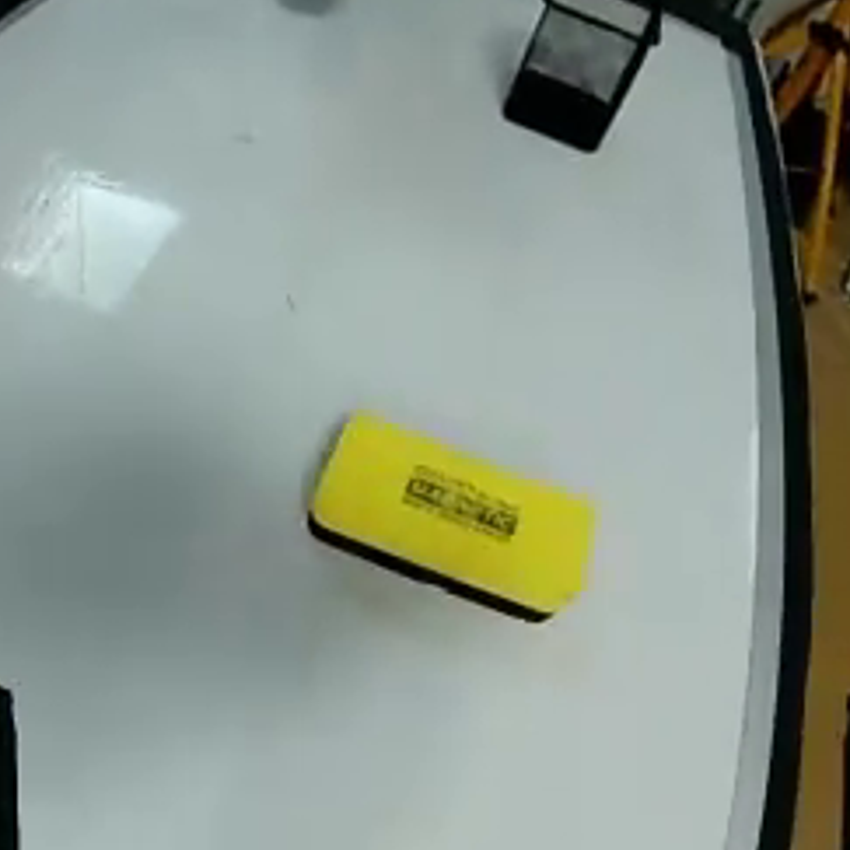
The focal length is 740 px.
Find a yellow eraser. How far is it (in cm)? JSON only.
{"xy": [438, 515], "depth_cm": 28.4}
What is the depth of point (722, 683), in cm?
29.2
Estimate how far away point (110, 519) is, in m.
0.273
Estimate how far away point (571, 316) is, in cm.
39.2
